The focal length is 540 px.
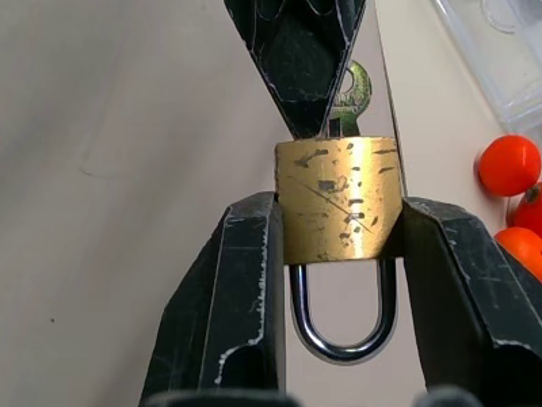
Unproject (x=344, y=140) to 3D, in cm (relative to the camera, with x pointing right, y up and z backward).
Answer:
(1.4, 1.2, -9.9)

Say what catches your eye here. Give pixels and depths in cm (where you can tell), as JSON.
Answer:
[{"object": "brass padlock", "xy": [336, 201], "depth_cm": 9.7}, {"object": "key", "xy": [354, 92]}]

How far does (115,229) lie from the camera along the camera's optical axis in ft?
0.62

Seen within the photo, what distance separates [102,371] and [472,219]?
0.13 m

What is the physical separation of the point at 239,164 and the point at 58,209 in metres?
0.08

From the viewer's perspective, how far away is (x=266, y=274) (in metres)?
0.07

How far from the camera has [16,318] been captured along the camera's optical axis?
0.16 metres

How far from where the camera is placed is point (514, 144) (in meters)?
0.34

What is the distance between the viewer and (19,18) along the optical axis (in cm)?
19.0

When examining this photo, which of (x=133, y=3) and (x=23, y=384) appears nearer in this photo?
(x=23, y=384)

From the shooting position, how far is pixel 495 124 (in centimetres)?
40.9

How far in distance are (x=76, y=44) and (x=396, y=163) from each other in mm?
146

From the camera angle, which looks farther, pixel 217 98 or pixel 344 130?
pixel 217 98

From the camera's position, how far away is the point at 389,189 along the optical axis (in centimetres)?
10.1

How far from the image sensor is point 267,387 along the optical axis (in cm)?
6.5

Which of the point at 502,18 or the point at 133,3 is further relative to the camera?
the point at 502,18

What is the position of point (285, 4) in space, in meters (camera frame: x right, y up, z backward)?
(0.003, 0.039, -0.104)

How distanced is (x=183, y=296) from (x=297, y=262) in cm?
3.2
